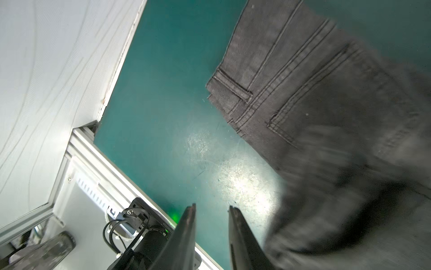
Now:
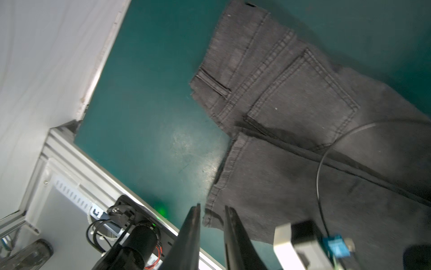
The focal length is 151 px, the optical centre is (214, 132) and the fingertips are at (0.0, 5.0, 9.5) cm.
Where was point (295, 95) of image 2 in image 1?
[333, 99]
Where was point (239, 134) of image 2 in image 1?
[261, 143]
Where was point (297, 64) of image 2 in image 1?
[337, 61]
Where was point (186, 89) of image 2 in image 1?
[202, 92]
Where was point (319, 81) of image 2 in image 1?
[365, 82]
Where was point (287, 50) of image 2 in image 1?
[325, 45]
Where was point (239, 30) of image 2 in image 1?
[264, 24]
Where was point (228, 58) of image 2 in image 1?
[250, 56]
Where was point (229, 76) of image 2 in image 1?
[250, 77]
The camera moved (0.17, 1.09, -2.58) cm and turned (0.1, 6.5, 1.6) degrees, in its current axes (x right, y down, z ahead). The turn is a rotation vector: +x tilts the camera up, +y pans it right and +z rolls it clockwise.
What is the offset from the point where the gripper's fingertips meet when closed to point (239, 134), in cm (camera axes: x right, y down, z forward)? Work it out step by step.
In image 1: (261, 143)
Lens distortion: small
Without the rotation = (261, 143) rotated by (-0.1, -6.5, -1.6) degrees = (243, 142)
Parallax in y = 142 - 134 = 8 px, too small to triangulate
Depth: about 26.1 cm
Right of the camera = (x - centre x) * depth / focal length = (239 - 214) * 26.1 / 151 = 4.3 cm
Down from the camera = (y - centre y) * depth / focal length = (134 - 132) * 26.1 / 151 = 0.3 cm
Offset = (right, down, depth) - fingertips = (4.3, 0.3, 26.1) - (0.0, 5.0, 9.5) = (4.3, -4.7, 16.6) cm
Between the fingers? no
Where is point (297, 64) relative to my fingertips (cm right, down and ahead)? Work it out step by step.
In image 1: (337, 61)
Lens distortion: small
Without the rotation = (337, 61) rotated by (-0.1, -6.5, -1.6) degrees = (309, 64)
Parallax in x = 309 - 297 = 12 px
Pixels from centre = 309 - 214 = 95 px
Depth = (focal length * move right - pixels from centre * move ahead) / parallax = (151 * 0.17 - 95 * (-2.58)) / 12 = (25.67 - (-245.1)) / 12 = 270.77 / 12 = 22.6 cm
Right of the camera: about 12.5 cm
Down from the camera: about -9.5 cm
Offset = (right, down, depth) - fingertips = (12.5, -9.5, 22.6) - (0.0, 5.0, 9.5) = (12.5, -14.5, 13.1) cm
Between the fingers? no
